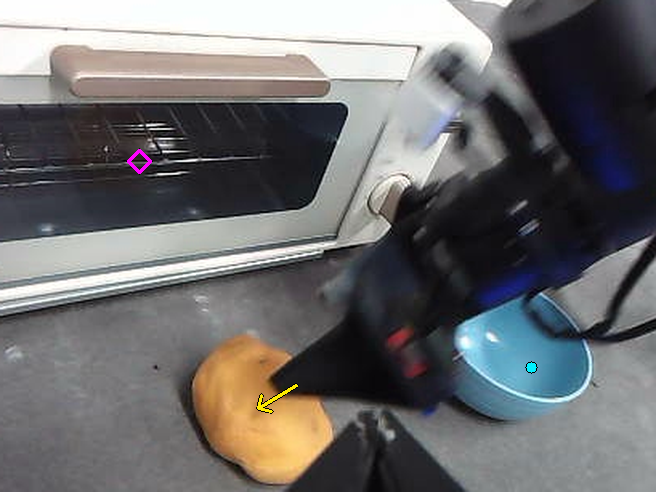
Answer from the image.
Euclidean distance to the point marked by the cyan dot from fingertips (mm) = 436
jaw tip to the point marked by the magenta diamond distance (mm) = 321
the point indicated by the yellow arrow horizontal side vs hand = left
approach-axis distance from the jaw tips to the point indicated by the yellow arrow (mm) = 242
